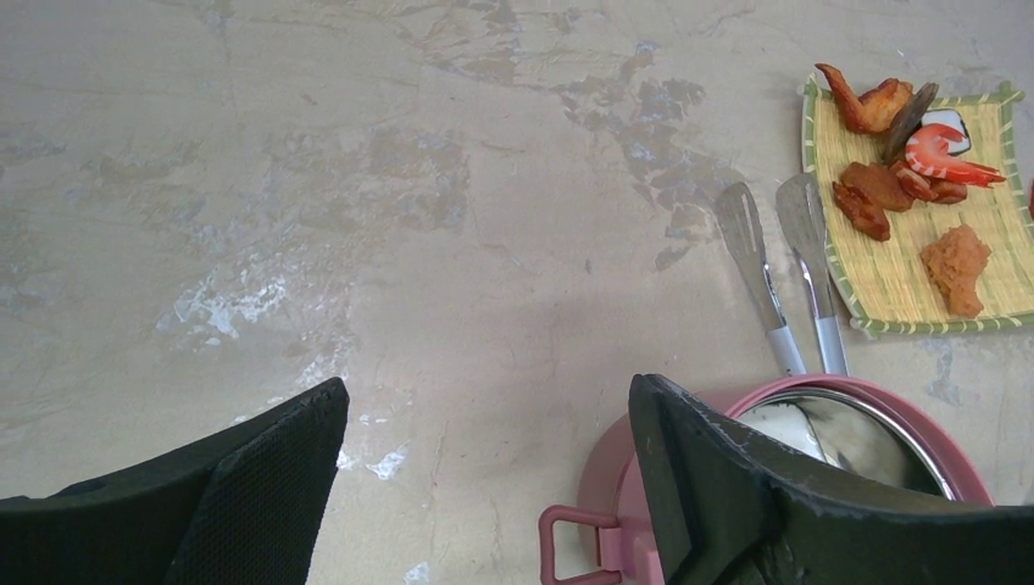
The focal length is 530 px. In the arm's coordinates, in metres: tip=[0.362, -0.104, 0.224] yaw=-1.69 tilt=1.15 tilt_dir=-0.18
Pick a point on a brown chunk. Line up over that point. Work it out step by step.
Brown chunk: at (956, 255)
Where the gripper would land: (466, 427)
Gap right in the picture ≈ 0.369 m
Gap up in the picture ≈ 0.131 m
Picture right, in the arm's axes = (cos(yaw), sin(yaw)) = (cos(-1.69), sin(-1.69)) = (-0.119, -0.993)
Picture up, in the arm's axes = (-sin(yaw), cos(yaw)) = (0.993, -0.119)
Move = gap right * picture right + gap up * picture up = 0.369 * (-0.119, -0.993) + 0.131 * (0.993, -0.119) = (0.086, -0.382) m
Goal = tip + move = (0.362, -0.104) + (0.086, -0.382) = (0.448, -0.486) m
Distance to move = sqrt(0.086^2 + (-0.382)^2) = 0.392 m
Already lined up (within 0.02 m)? 0.392 >= 0.02, so no
